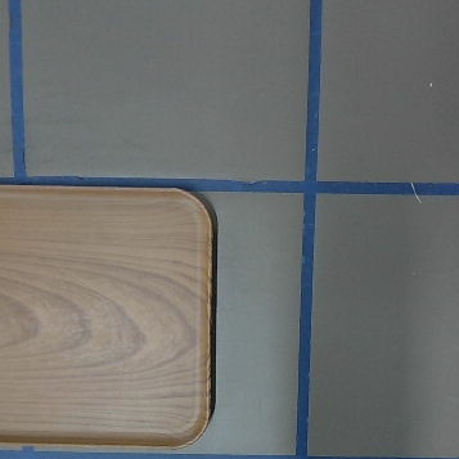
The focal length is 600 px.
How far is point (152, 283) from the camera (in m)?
0.511
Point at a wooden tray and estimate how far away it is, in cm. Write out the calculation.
Pixel: (19, 314)
Edge pixels: (23, 443), (29, 187)
Apparent span = sqrt((29 - 23)**2 + (443 - 187)**2) = 256 px
Real span ~ 22.4 cm
Depth = focal length * real span / apparent span = 600 * 22.4 / 256 = 52.5 cm
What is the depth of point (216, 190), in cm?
50.1
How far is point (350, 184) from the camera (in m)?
0.500
